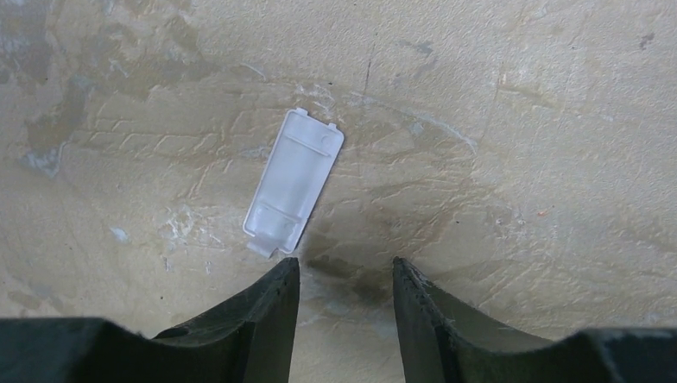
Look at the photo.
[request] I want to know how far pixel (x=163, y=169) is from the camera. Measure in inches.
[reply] ~6.4 in
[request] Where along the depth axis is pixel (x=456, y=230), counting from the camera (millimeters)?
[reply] ~144 mm
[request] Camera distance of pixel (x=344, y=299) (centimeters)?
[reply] ~16.0 cm
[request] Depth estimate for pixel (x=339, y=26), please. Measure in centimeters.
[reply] ~13.6 cm
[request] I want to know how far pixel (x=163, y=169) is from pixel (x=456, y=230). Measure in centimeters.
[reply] ~12.5 cm
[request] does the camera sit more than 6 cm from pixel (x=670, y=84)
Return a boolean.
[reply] true
